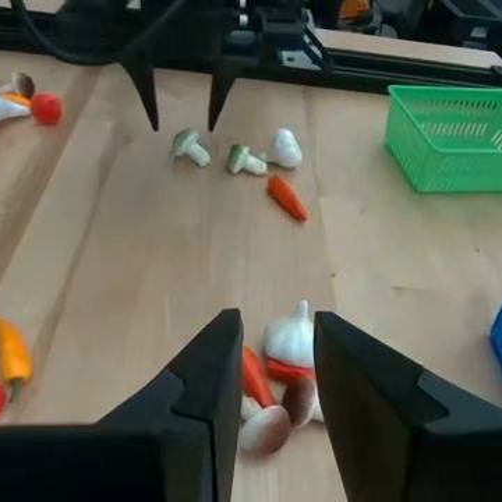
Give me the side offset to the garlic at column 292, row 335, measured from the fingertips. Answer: right by 24 millimeters
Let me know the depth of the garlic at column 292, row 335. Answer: roughly 278 millimeters
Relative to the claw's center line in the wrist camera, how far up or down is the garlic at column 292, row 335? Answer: down by 89 millimeters
